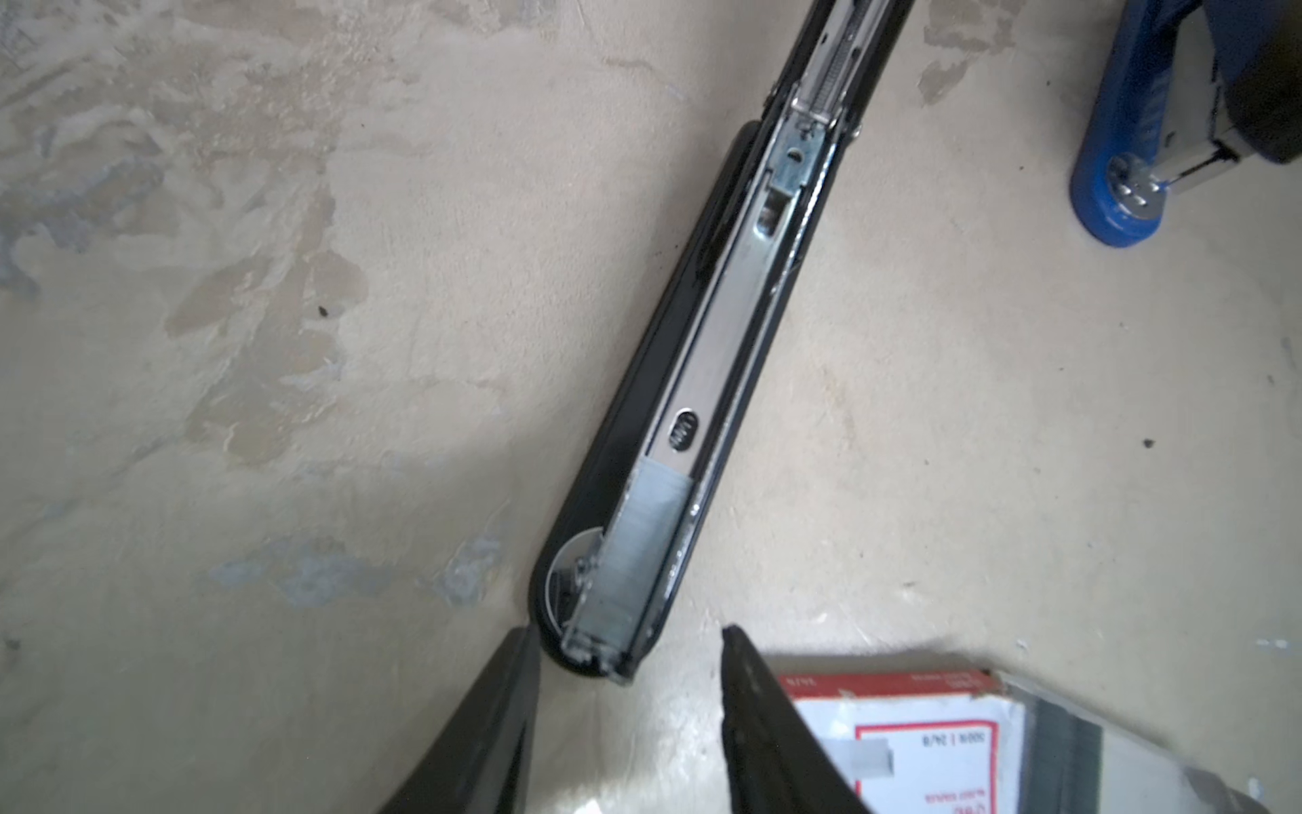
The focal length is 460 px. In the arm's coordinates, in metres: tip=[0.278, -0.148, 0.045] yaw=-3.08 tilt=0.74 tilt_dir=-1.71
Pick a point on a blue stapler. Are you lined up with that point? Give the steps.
Blue stapler: pixel (1128, 177)
Going straight down, the gripper lands at: (608, 638)
Gap right in the image ≈ 0.213 m
Gap up in the image ≈ 0.151 m
Image right, in the arm's axes = (cos(yaw), sin(yaw)) = (cos(-3.08), sin(-3.08)) = (-0.998, -0.062)
Image up, in the arm's axes = (-sin(yaw), cos(yaw)) = (0.062, -0.998)
Move = gap right × image right + gap up × image up = 0.213 × (-0.998, -0.062) + 0.151 × (0.062, -0.998) = (-0.203, -0.164) m
Goal = tip + move = (0.278, -0.148) + (-0.203, -0.164) = (0.075, -0.312) m
Length of the move = √((-0.203)² + (-0.164)²) = 0.261 m
Lined up (within 0.02 m)? 0.261 ≥ 0.02, so no
